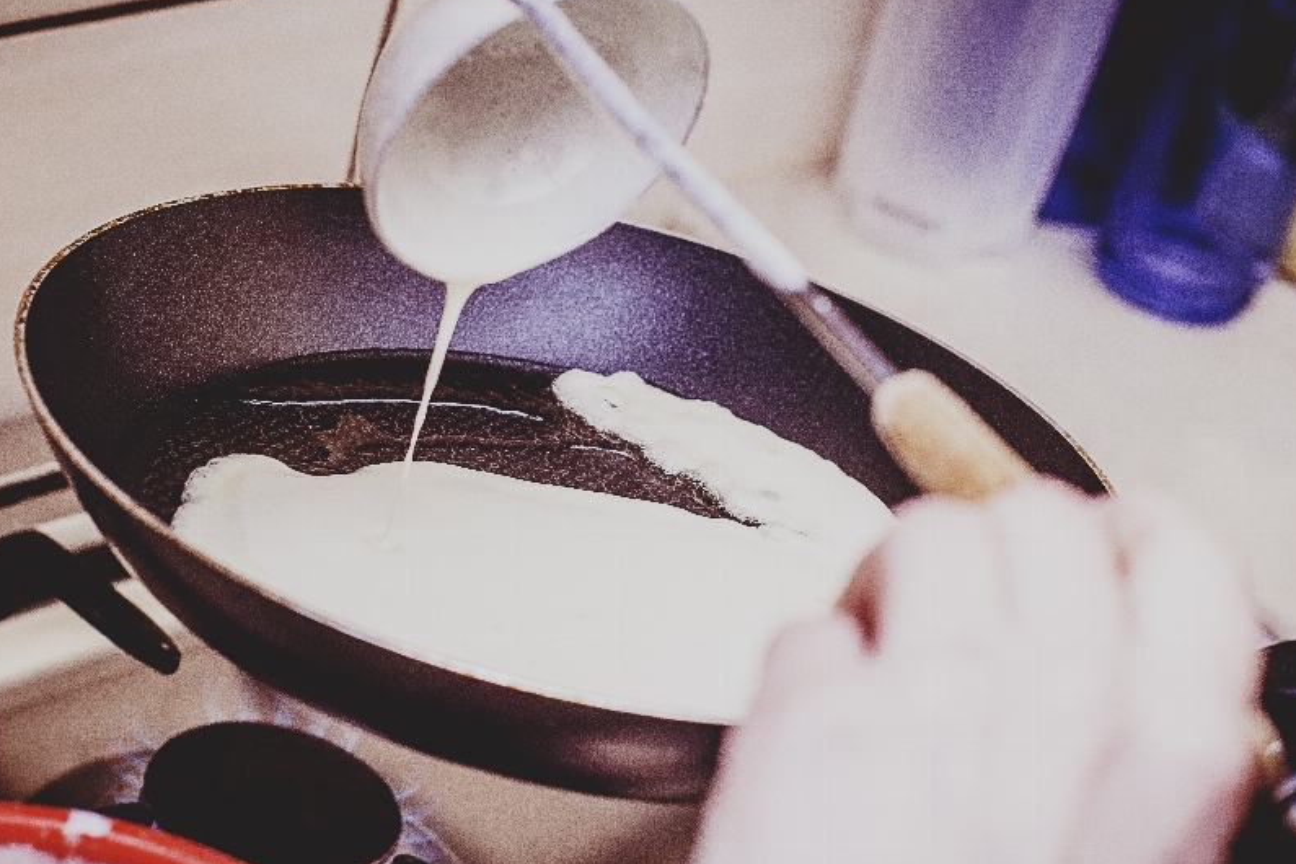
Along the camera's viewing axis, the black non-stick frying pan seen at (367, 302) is 58.7 centimetres out.
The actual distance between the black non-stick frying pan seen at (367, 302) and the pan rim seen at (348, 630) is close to 19.6 centimetres.
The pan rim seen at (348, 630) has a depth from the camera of 40.7 centimetres.
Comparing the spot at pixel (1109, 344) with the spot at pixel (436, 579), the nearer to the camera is the spot at pixel (436, 579).
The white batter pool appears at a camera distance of 53.4 centimetres.
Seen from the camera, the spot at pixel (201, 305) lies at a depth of 55.3 centimetres.
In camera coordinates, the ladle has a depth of 51.7 centimetres.
